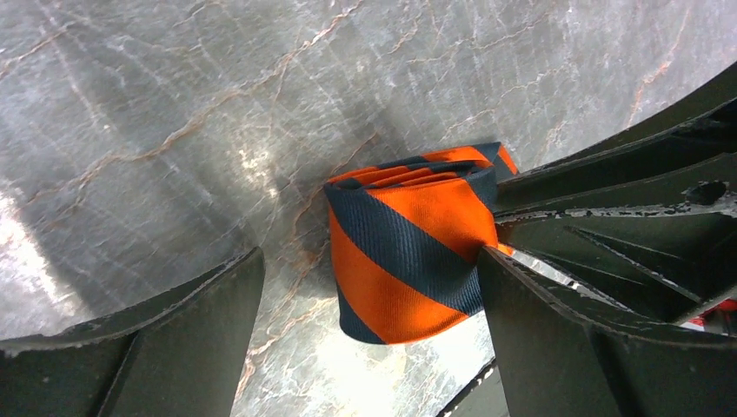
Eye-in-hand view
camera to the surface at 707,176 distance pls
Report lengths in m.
0.111 m
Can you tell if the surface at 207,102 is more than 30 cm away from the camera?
No
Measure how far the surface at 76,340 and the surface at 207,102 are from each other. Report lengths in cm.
9.4 cm
